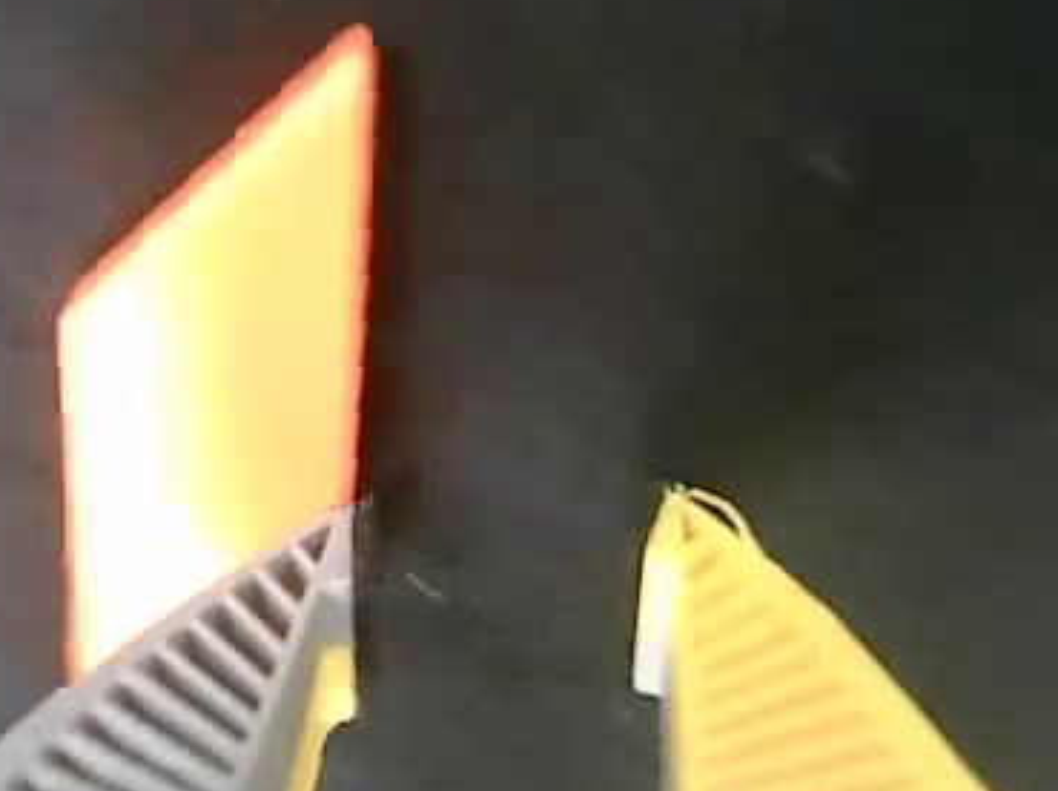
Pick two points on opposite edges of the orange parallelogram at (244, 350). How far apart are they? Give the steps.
Real size ≈ 3.0 cm
Opposite edges: (57, 340), (366, 357)
Apparent size = √((366 - 57)² + (357 - 340)²) = 309 px
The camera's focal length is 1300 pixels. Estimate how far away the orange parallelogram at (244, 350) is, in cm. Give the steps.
Depth = focal length × real size / apparent size = 1300 × 3.0 / 309 = 12.6 cm
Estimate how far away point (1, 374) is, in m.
0.129
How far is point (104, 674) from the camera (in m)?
0.102
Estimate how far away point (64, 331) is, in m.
0.127
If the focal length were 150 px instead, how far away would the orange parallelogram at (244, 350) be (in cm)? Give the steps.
Depth = focal length × real size / apparent size = 150 × 3.0 / 309 = 1.5 cm
